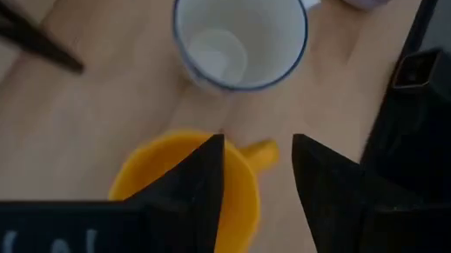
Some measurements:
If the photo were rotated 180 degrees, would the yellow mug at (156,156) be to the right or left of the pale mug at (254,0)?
Right.

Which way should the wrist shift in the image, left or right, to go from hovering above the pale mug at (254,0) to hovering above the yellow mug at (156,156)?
Left.

